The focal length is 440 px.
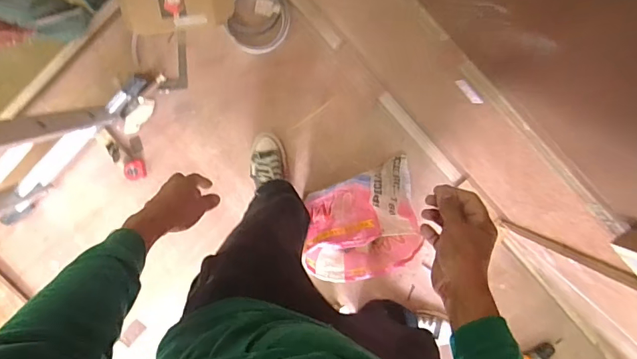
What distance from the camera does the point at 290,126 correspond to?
139.7 centimetres

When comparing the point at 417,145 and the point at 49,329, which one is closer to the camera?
the point at 49,329

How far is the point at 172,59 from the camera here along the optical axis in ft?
4.628

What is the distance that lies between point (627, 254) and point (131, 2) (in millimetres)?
1372

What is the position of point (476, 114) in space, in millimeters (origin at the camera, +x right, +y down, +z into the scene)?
(261, -107, 752)

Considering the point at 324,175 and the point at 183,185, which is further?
the point at 324,175

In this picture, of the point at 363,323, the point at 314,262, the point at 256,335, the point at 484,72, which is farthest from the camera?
the point at 314,262

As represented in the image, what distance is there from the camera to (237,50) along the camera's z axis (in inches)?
54.31

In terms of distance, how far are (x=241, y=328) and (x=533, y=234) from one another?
2.632ft

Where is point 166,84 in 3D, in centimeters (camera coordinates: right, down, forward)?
(-49.0, -30.7, 141.3)

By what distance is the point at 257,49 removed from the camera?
1388 millimetres

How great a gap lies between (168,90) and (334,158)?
583 millimetres

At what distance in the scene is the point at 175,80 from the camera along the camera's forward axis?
1424mm

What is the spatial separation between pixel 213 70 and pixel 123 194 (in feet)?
1.633

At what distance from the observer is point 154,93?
140.6 centimetres

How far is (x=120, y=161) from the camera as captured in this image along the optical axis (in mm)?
1383

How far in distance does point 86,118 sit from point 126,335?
28.00 inches

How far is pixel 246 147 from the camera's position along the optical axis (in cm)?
142.1

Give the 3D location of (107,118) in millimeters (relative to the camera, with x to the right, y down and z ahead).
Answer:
(-648, -186, 1332)

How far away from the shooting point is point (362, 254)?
4.388ft

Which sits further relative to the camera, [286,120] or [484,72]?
[286,120]

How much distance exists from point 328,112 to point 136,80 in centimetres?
60.6

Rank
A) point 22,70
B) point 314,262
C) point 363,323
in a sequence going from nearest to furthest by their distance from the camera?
point 363,323 < point 314,262 < point 22,70
